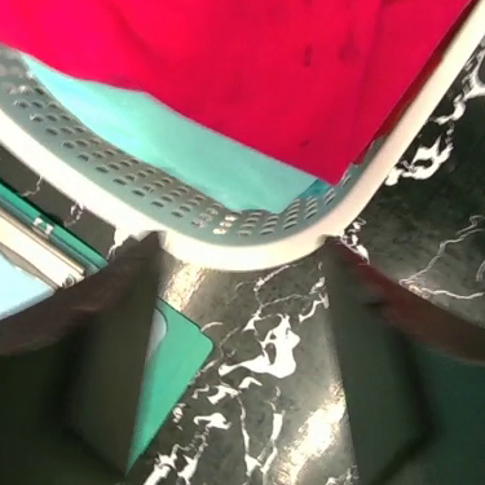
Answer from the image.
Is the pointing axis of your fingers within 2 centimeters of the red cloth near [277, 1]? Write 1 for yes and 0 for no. 0
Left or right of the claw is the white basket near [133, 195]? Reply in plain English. With respect to the fingers, the white basket near [133, 195] is located on the left.
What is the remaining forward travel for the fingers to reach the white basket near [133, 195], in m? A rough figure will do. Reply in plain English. The approach depth from the fingertips to the white basket near [133, 195] is about 0.07 meters.
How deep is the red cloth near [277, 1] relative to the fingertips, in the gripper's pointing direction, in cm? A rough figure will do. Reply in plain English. Along where the gripper points, the separation between its tips and the red cloth near [277, 1] is 7 centimeters.
